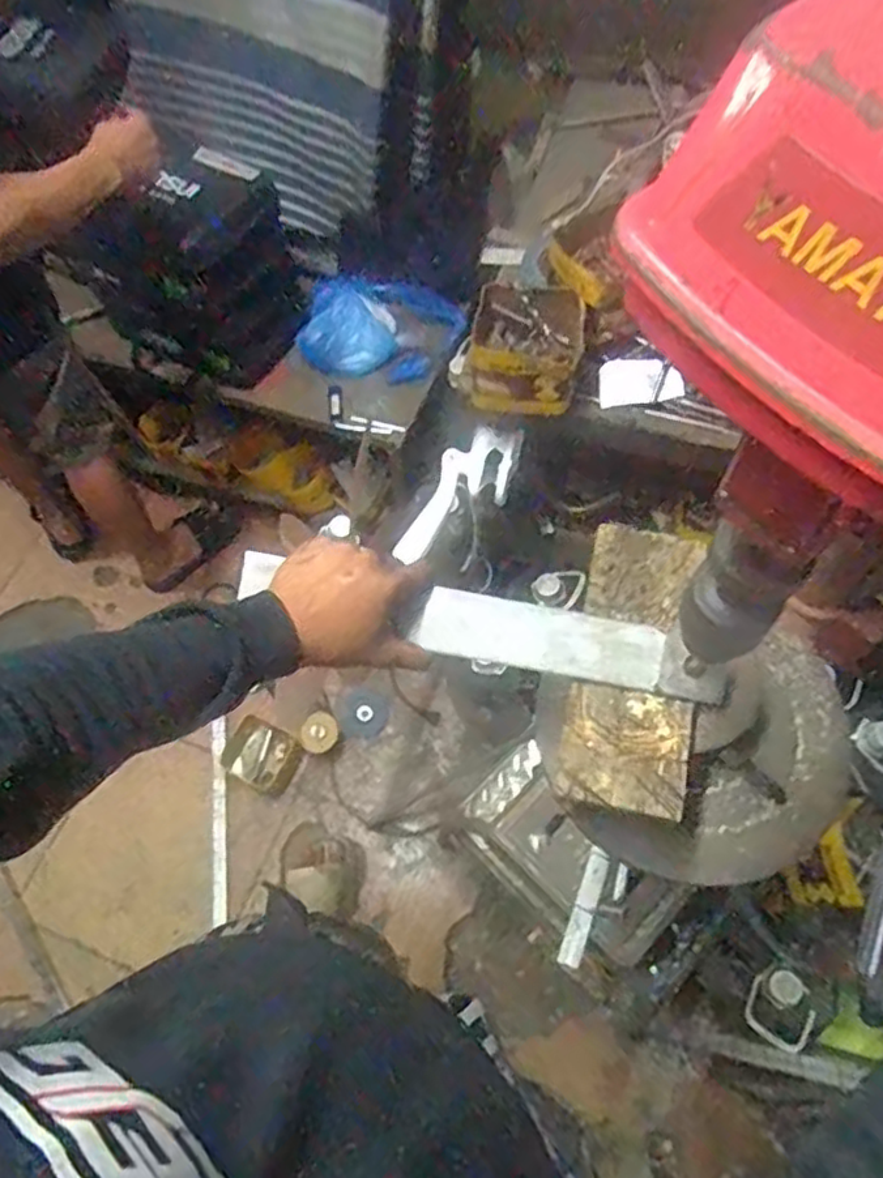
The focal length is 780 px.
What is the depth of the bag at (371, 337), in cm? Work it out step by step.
Endpoints: (305, 321), (460, 339)
Actual size ≈ 27.2 cm
Apparent size = √((460 - 305)² + (339 - 321)²) = 156 px
Distance from the camera = focal length · actual size / apparent size = 780 · 27.2 / 156 = 136.0 cm
